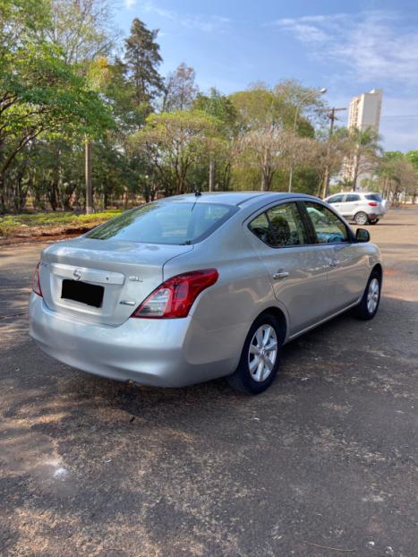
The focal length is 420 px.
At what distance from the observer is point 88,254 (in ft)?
9.79

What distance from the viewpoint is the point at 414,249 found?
12453mm

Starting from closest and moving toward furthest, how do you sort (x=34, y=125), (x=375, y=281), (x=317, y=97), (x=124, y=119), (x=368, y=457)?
(x=368, y=457)
(x=375, y=281)
(x=34, y=125)
(x=124, y=119)
(x=317, y=97)

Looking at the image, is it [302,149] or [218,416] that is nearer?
[218,416]

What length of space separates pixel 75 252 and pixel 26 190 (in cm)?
3714

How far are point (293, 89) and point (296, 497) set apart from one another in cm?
4725

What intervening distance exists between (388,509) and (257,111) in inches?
1770

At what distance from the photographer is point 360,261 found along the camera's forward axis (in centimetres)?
496

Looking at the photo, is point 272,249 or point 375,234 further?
point 375,234

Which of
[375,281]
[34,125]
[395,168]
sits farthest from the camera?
[395,168]

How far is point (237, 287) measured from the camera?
299 centimetres

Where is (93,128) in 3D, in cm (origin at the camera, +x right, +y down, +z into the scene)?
(-374, -485, 1368)

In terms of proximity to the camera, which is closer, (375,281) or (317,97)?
(375,281)

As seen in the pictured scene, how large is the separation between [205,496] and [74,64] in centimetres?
1804

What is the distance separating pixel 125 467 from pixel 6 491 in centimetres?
64

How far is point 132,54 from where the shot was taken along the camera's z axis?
4634cm

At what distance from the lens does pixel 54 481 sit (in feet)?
7.74

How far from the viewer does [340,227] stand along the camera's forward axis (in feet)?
15.9

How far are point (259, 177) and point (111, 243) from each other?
1792 inches

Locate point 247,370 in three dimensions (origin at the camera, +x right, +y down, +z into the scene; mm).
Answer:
(293, 698, 3219)

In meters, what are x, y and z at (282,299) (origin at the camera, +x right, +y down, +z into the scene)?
(0.61, 0.17, 3.50)

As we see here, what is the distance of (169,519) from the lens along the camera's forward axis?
210 centimetres

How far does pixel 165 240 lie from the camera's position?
10.5 ft
